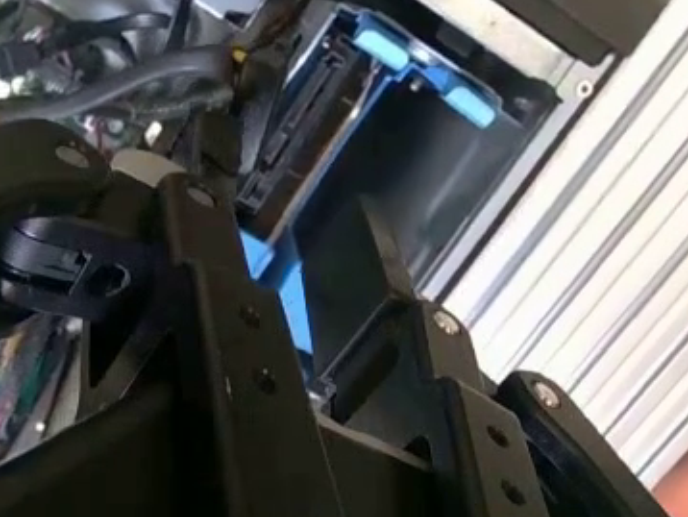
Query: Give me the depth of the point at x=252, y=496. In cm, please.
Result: The depth of the point at x=252, y=496 is 6.7 cm.
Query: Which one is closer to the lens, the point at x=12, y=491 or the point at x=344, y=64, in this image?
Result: Of the point at x=12, y=491 and the point at x=344, y=64, the lower depth value goes to the point at x=12, y=491.
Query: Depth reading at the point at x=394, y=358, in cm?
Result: Seen from the camera, the point at x=394, y=358 lies at a depth of 12.3 cm.
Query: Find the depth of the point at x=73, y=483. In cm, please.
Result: The point at x=73, y=483 appears at a camera distance of 6.7 cm.
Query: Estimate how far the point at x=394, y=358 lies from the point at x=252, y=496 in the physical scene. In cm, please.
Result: The point at x=252, y=496 and the point at x=394, y=358 are 5.8 cm apart.
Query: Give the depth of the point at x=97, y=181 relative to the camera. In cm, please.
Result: From where the picture was taken, the point at x=97, y=181 is about 10.1 cm away.
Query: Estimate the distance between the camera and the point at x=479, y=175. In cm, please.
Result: In camera coordinates, the point at x=479, y=175 has a depth of 25.2 cm.
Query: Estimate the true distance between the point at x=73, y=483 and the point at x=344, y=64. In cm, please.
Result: In the real scene, the point at x=73, y=483 and the point at x=344, y=64 are separated by 17.5 cm, point to point.
